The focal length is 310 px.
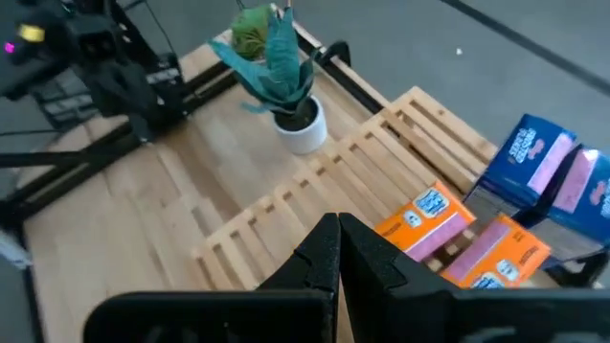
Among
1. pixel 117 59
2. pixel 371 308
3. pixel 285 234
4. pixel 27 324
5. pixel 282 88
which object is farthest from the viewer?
pixel 27 324

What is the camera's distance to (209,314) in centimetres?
3.5

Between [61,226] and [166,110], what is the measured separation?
326 millimetres

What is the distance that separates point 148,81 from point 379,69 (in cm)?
152.3

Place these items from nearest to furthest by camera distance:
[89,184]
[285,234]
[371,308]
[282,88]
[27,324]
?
[371,308] → [285,234] → [282,88] → [27,324] → [89,184]

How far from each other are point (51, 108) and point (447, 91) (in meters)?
1.658

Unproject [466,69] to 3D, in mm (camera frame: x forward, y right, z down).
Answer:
(1653, 875, -551)

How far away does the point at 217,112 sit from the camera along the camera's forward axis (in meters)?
0.709

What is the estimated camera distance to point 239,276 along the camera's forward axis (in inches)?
14.39

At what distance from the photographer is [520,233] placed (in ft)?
0.697

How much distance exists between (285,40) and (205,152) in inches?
11.76

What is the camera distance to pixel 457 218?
227 millimetres

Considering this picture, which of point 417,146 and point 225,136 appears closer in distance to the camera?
point 417,146

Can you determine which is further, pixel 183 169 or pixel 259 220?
pixel 183 169

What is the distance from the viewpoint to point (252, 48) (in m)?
0.552

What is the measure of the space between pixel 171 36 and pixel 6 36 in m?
2.018

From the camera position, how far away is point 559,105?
1463 mm

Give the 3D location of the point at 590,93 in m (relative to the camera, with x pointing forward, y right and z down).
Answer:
(1.462, 1.380, -0.377)

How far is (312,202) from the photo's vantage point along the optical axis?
390 mm

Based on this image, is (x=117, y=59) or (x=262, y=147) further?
(x=262, y=147)

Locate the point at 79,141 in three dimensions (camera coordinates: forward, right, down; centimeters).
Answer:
(74.6, -54.1, -7.2)

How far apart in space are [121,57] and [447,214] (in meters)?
0.450

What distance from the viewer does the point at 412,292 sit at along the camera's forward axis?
56 mm
